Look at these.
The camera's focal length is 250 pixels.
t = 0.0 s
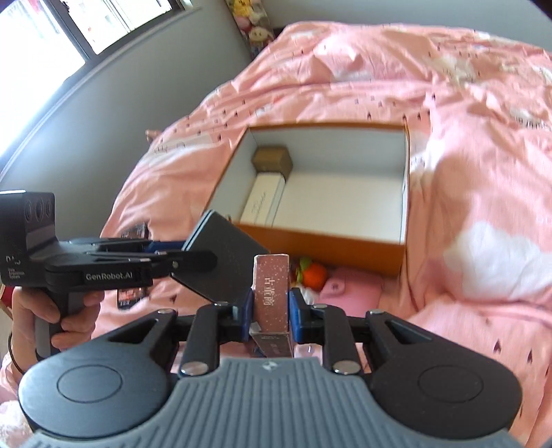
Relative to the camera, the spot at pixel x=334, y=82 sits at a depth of 67.0 cm.
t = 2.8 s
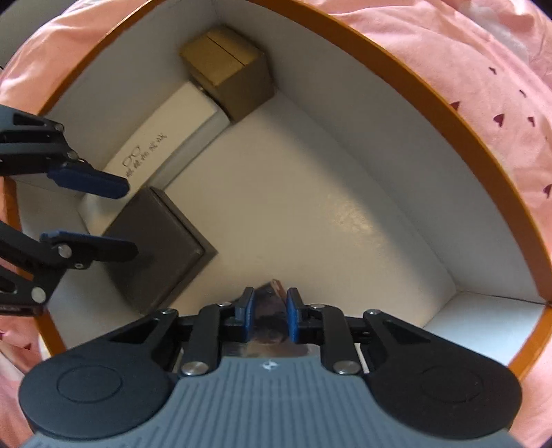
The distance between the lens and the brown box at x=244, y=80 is 16.3 cm.
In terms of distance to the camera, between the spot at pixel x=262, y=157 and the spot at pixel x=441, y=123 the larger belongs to the spot at pixel x=262, y=157.
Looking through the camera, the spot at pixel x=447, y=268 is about 16.2 cm away.
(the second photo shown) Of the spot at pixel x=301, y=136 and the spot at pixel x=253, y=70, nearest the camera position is the spot at pixel x=253, y=70.
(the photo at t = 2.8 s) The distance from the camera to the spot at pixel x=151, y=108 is 19.3 cm.
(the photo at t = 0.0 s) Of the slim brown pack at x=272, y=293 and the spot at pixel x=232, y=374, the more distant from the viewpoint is the slim brown pack at x=272, y=293.
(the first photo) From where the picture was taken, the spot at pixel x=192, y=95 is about 159.4 cm away.
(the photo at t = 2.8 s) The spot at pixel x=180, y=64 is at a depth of 17.4 cm.
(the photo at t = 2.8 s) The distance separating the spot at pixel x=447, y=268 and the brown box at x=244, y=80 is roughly 20.5 cm.
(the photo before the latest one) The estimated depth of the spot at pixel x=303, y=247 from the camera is 36.8 cm.
